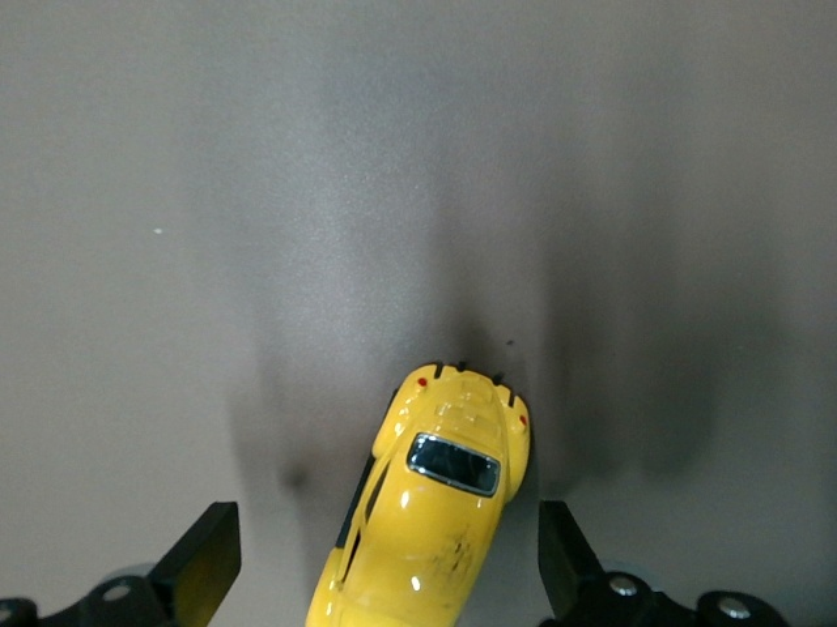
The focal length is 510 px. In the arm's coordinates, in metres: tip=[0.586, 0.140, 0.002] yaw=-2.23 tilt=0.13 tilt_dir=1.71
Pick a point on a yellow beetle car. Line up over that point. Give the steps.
Yellow beetle car: pixel (449, 457)
Going straight down, the gripper lands at: (390, 510)
Offset right in the picture: about 0.020 m
Offset up in the picture: about 0.031 m
Picture right, in the arm's axes = (cos(yaw), sin(yaw)) = (cos(-2.23), sin(-2.23)) = (-0.612, -0.790)
Picture up, in the arm's axes = (-sin(yaw), cos(yaw)) = (0.790, -0.612)
Move = offset right * picture right + offset up * picture up = 0.020 * (-0.612, -0.790) + 0.031 * (0.790, -0.612) = (0.012, -0.035) m
Goal = tip + move = (0.586, 0.140) + (0.012, -0.035) = (0.598, 0.105) m
Length of the move = sqrt(0.012^2 + (-0.035)^2) = 0.037 m
Lined up before moving (within 0.02 m)? 0.037 >= 0.02, so no
